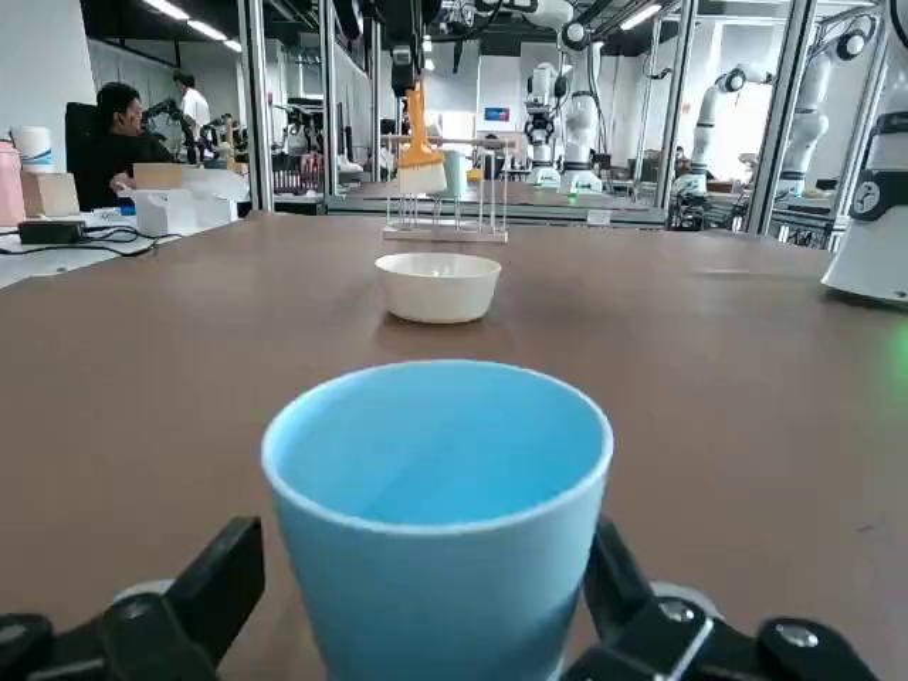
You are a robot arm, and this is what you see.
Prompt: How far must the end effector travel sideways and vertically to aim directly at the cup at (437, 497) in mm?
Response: 3 millimeters to the right; 6 millimeters up

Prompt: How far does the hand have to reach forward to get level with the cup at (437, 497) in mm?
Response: 6 millimeters

